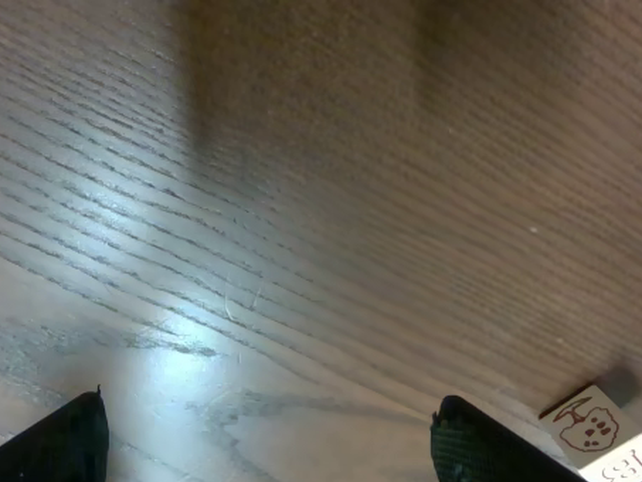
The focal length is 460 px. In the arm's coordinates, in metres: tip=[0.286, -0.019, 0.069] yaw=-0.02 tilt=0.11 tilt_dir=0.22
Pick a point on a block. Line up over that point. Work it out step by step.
Block: pixel (615, 458)
Spot straight below the gripper: (244, 255)
Gap right in the picture ≈ 0.152 m
Gap up in the picture ≈ -0.083 m
Picture right, in the arm's axes = (cos(yaw), sin(yaw)) = (cos(-0.02), sin(-0.02)) = (1.000, -0.020)
Picture up, in the arm's axes = (-sin(yaw), cos(yaw)) = (0.020, 1.000)
Move = gap right × picture right + gap up × picture up = 0.152 × (1.000, -0.020) + (-0.083) × (0.020, 1.000) = (0.150, -0.086) m
Target = tip + move = (0.286, -0.019) + (0.150, -0.086) = (0.436, -0.105) m
Distance to move = √(0.150² + (-0.086)²) = 0.173 m
Already lined up (within 0.02 m)? 0.173 ≥ 0.02, so no
